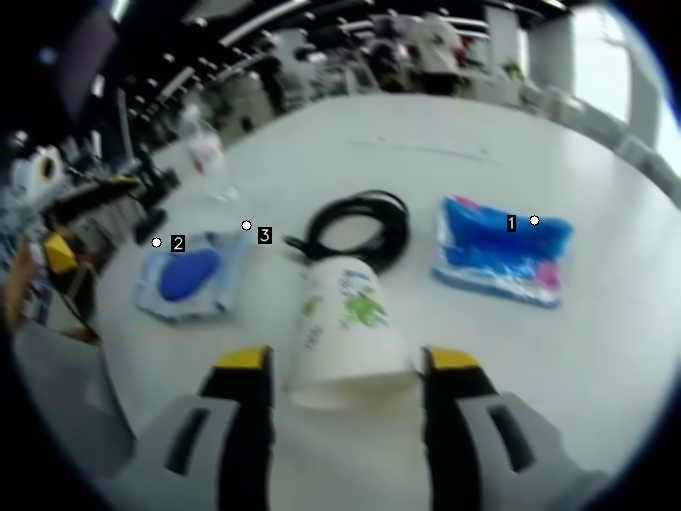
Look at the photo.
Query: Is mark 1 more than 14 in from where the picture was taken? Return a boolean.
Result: false
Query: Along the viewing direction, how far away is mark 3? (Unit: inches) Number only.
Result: 10.9
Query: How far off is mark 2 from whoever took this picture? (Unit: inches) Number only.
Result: 12.4
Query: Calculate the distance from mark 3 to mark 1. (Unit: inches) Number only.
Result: 12.7
